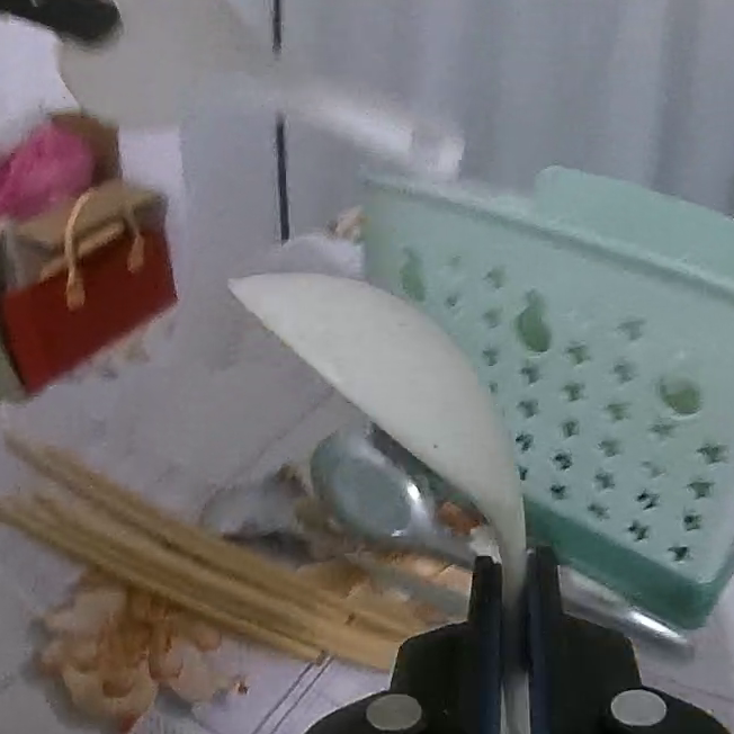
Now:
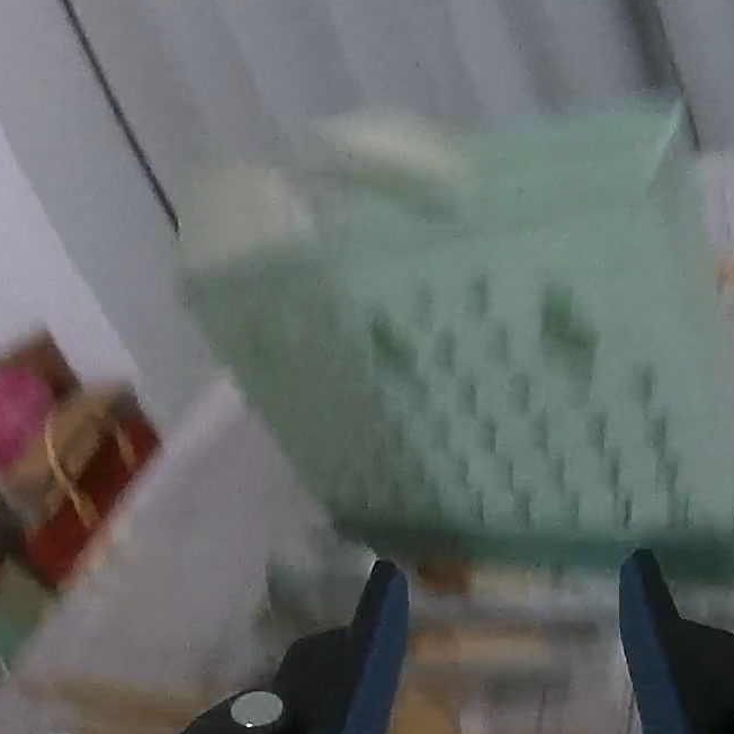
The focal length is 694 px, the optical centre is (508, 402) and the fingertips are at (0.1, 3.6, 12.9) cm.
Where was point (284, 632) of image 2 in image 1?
[309, 507]
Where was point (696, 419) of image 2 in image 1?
[732, 498]
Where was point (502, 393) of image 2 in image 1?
[595, 408]
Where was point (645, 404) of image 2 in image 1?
[702, 468]
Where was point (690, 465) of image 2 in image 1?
[704, 527]
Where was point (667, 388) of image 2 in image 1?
[726, 465]
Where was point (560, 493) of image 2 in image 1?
[591, 502]
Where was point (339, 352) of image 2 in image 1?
[479, 312]
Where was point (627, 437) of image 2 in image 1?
[672, 485]
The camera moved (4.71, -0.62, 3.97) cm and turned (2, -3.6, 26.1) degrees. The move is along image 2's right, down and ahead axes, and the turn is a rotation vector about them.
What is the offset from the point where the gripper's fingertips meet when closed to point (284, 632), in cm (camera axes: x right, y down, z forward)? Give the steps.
Same point in image 1: (309, 507)
Lens distortion: too large to triangulate
Depth by eye ≈ 28.0 cm
Right of the camera ≈ -9.8 cm
Down from the camera ≈ 10.0 cm
Offset = (right, down, depth) − fingertips = (-9.8, 10.0, 28.0) − (0.1, 3.6, 12.9) = (-9.9, 6.4, 15.1) cm
Is that point where the fingertips would close? no
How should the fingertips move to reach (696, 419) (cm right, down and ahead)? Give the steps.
Same point in image 1: (732, 498)
Lens distortion: too large to triangulate
Depth by eye ≈ 17.9 cm
Right of the camera ≈ 5.0 cm
Down from the camera ≈ 0.4 cm
Offset = (right, down, depth) − fingertips = (5.0, 0.4, 17.9) − (0.1, 3.6, 12.9) = (4.9, -3.2, 5.0) cm
Is that point where the fingertips would close? no
